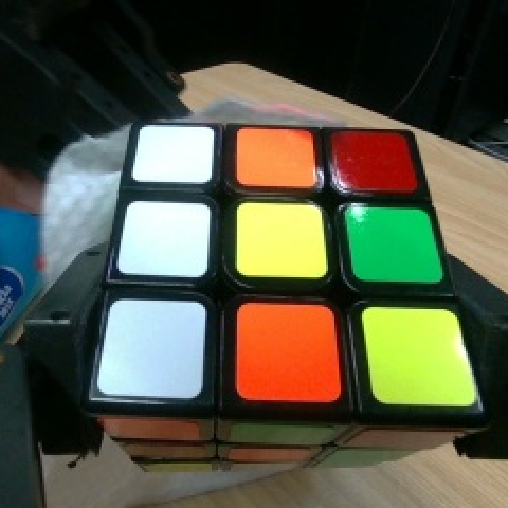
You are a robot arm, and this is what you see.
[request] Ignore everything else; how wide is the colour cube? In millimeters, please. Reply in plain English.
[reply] Approximately 59 millimeters.
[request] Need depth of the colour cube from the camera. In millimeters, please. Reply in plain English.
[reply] Depth: 71 millimeters.
